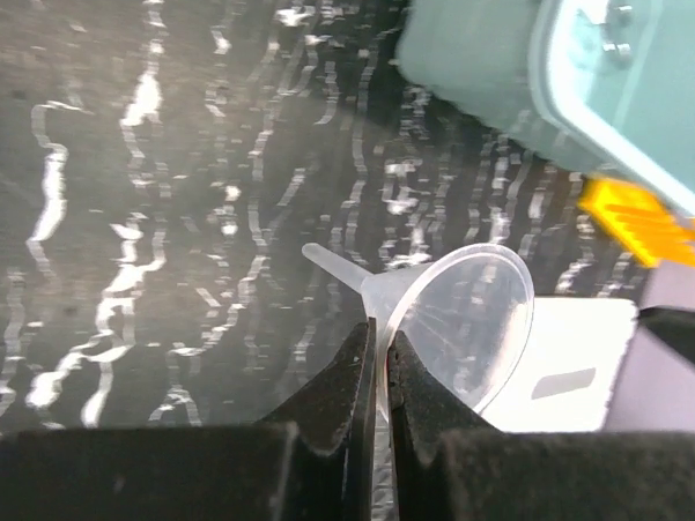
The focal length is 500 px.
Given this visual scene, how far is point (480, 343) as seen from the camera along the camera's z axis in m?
0.163

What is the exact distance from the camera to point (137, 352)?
302 mm

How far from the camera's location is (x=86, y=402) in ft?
0.961

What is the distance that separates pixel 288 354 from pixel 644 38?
0.435 meters

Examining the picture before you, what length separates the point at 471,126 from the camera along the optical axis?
40.8 centimetres

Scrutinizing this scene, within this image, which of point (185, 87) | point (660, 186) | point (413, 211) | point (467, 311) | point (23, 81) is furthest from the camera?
point (413, 211)

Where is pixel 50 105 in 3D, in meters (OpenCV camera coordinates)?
(-0.139, -0.073, 0.246)

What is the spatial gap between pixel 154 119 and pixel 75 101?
0.036 meters

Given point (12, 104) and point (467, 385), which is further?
point (12, 104)

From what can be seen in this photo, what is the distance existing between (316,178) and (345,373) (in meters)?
0.251

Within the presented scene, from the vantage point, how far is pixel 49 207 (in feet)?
0.843

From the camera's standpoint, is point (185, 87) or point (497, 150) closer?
point (185, 87)

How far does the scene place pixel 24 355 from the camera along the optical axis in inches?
10.58

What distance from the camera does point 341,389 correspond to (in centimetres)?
9.1

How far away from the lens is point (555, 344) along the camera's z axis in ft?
1.866

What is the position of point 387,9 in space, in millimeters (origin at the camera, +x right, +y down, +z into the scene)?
(28, -168, 334)

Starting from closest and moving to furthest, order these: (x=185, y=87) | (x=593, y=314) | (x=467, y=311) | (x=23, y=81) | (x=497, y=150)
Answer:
(x=467, y=311)
(x=23, y=81)
(x=185, y=87)
(x=497, y=150)
(x=593, y=314)

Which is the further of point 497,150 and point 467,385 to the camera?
point 497,150

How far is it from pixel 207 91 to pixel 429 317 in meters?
0.195

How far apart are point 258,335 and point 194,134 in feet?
0.451

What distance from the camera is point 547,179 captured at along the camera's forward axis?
1.611 ft

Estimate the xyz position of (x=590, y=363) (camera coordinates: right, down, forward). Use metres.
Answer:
(0.324, 0.137, 0.637)

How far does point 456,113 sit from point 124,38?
9.48 inches
